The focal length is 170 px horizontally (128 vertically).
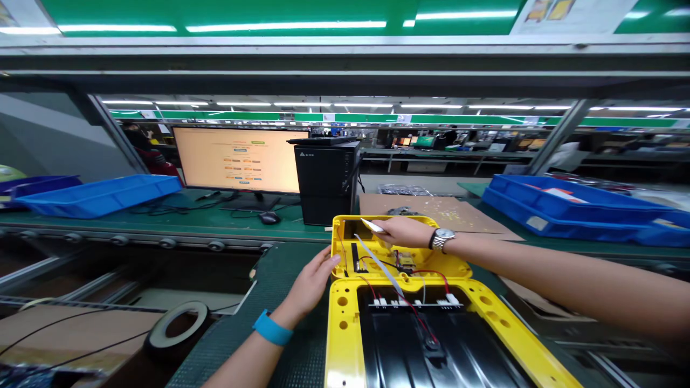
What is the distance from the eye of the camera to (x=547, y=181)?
2.584 ft

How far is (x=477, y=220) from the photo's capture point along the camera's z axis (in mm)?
649

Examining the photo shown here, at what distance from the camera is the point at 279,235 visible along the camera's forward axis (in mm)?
569

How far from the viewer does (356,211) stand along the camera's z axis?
0.715 meters

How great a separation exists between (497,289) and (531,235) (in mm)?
390

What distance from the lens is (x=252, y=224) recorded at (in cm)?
61.4

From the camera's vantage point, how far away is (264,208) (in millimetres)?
741

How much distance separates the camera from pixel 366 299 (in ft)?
0.831

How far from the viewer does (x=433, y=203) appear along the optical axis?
31.63 inches

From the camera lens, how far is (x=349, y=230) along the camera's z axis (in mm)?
523

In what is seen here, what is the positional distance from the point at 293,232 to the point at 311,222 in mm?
75

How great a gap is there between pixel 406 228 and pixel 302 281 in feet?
0.712

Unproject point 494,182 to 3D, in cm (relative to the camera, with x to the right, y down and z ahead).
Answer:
(72.0, -7.9, 79.6)

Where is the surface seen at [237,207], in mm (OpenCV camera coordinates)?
(-462, 70, 742)

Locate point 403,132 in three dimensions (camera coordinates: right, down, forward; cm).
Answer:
(149.6, -204.5, 415.4)

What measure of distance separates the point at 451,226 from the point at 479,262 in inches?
16.03

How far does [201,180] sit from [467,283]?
0.948 m

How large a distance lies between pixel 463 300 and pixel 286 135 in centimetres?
73.6
